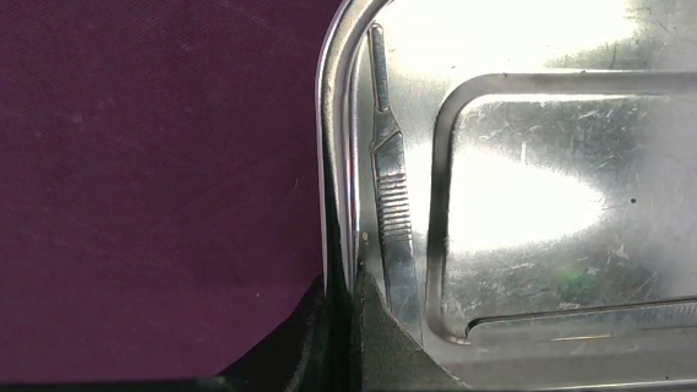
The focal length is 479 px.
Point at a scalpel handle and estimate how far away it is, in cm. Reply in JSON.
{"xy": [396, 220], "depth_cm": 15.2}
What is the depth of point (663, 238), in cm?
16.5
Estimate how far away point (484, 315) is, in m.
0.168
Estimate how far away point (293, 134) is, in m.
0.137
